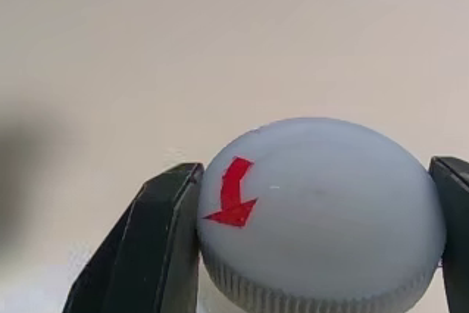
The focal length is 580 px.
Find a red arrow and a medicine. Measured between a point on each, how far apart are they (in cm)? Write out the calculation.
Red arrow: at (235, 212), depth ≈ 11.3 cm
Medicine: at (324, 227), depth ≈ 10.9 cm
Difference in the image plane ≈ 1.7 cm
Depth difference = 11.3 - 10.9 = 0.4 cm
Straight-line distance = √(difference in the image plane² + depth difference²) = √(1.7² + 0.4²) = 1.7 cm
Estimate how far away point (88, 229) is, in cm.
32.3
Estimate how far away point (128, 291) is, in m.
0.084
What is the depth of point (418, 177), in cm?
12.1
